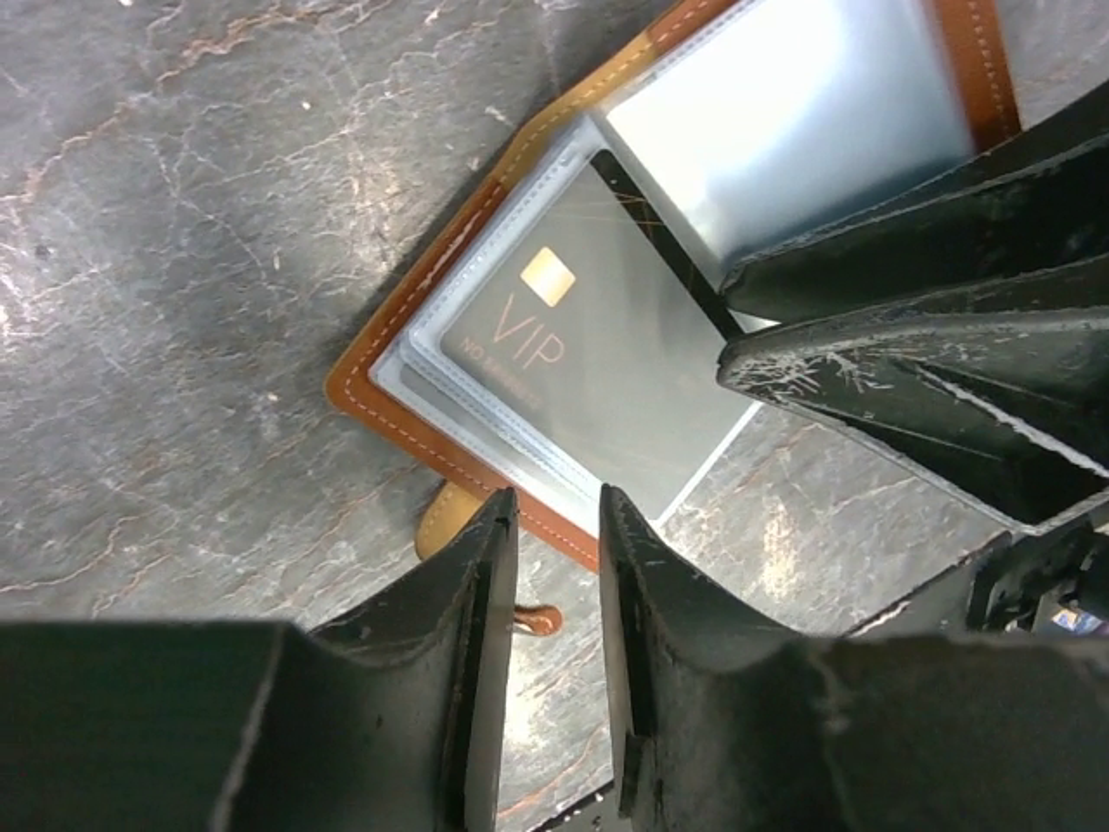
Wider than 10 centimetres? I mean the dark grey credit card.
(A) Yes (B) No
(B)
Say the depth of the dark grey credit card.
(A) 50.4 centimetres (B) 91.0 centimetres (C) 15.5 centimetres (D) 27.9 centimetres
(C)
